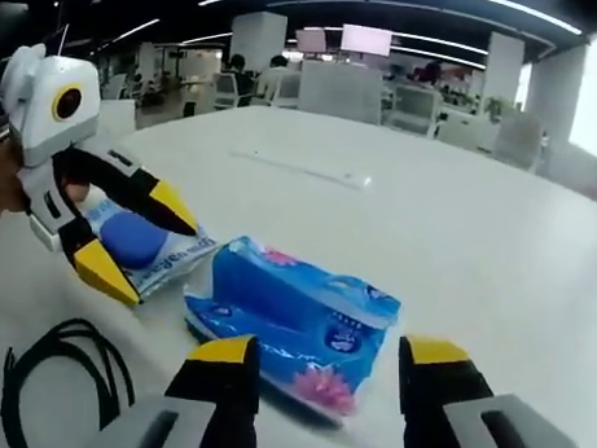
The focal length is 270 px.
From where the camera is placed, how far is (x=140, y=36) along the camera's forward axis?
12.602 ft

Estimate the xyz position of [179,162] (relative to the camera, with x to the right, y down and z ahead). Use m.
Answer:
(-0.238, -0.120, 0.500)

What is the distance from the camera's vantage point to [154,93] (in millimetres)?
4455

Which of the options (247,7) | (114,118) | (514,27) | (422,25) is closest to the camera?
(114,118)

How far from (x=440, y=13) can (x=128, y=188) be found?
5.513 meters

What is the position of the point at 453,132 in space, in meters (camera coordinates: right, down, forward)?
(1.557, -0.927, 2.345)

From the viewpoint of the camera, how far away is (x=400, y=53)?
4.180 metres

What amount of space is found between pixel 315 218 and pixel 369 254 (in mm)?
89

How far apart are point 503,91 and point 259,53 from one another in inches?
186.17

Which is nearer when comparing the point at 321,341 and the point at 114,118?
the point at 321,341

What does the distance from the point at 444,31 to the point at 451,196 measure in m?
5.282

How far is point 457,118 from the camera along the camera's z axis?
228.6cm

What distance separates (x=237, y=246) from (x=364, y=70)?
1.457m

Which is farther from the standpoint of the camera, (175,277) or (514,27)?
(514,27)

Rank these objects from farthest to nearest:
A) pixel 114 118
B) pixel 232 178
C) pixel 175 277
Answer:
pixel 114 118 > pixel 232 178 > pixel 175 277

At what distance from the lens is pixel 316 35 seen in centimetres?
307.7

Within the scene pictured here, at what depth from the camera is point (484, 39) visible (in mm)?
3303

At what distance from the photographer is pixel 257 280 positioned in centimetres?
17.0

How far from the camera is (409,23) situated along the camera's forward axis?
377.7 cm

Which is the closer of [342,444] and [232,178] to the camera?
[342,444]

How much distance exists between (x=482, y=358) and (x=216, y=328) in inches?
8.08

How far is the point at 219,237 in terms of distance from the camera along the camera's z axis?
0.978ft

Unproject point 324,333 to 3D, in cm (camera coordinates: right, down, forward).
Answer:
(1.4, 6.1, 14.5)
